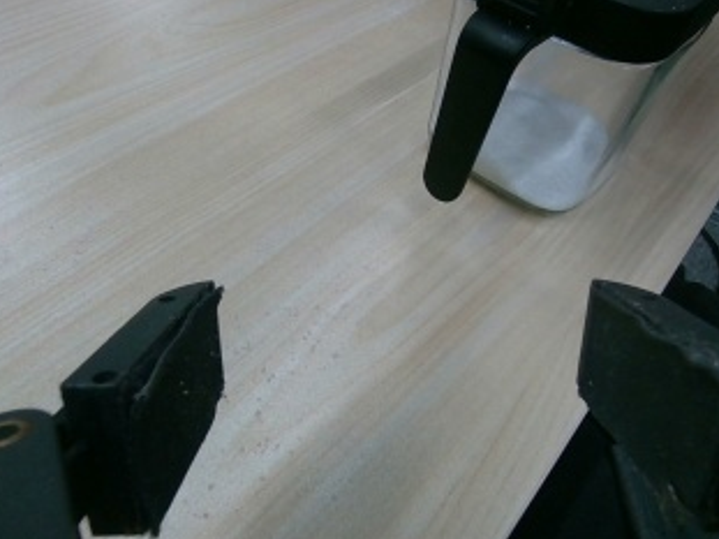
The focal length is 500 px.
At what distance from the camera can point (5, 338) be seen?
149 millimetres

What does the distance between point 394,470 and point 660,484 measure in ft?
0.235

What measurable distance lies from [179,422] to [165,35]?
23.7 cm

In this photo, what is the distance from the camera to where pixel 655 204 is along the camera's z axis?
0.206m

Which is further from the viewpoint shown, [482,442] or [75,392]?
[482,442]

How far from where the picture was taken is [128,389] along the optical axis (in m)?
0.064

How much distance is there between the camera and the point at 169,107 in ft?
0.720

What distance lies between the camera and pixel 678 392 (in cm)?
7.4

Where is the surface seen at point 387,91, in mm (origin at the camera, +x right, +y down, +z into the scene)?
(13, -85, 239)

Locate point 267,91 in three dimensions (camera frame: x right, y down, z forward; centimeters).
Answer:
(-4.3, -8.2, 23.2)

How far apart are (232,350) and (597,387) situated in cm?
10.2

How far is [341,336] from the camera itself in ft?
0.520

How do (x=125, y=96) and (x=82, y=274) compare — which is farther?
(x=125, y=96)

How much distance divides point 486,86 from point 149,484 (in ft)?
0.416

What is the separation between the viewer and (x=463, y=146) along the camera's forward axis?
15.6 centimetres

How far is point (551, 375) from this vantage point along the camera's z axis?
0.155 m

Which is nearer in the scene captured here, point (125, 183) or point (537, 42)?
point (537, 42)
